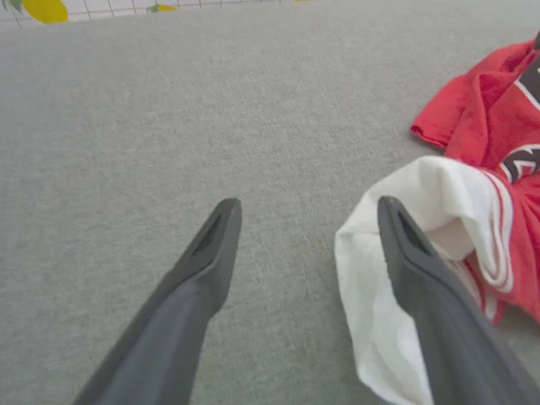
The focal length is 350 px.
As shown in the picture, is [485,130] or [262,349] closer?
[262,349]

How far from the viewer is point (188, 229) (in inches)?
7.10

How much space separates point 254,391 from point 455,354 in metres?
0.102

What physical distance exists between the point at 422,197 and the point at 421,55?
223 millimetres

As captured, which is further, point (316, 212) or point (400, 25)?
point (400, 25)

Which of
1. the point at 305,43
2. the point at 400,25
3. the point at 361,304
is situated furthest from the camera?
the point at 400,25

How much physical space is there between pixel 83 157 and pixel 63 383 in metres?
0.122

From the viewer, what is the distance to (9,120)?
0.233m

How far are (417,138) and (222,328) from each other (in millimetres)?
169

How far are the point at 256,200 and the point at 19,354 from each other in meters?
0.121

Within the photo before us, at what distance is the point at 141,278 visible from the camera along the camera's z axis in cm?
16.6

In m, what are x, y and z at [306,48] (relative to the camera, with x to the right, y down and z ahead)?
(0.032, -0.137, 0.301)

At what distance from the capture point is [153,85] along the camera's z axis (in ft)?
0.848

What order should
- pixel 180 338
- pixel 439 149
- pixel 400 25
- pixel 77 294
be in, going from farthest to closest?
pixel 400 25, pixel 439 149, pixel 77 294, pixel 180 338

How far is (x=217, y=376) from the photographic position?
14.5cm

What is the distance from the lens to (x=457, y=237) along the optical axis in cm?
13.8

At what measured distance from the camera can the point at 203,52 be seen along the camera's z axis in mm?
294

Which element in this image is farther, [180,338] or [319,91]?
[319,91]

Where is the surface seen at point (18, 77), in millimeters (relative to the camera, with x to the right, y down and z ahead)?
(-191, -96, 269)

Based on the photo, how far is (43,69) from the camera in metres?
0.276

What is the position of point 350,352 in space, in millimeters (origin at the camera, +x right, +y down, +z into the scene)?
(35, 65, 151)

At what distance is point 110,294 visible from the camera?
16.1 cm

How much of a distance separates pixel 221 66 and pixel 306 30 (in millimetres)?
110
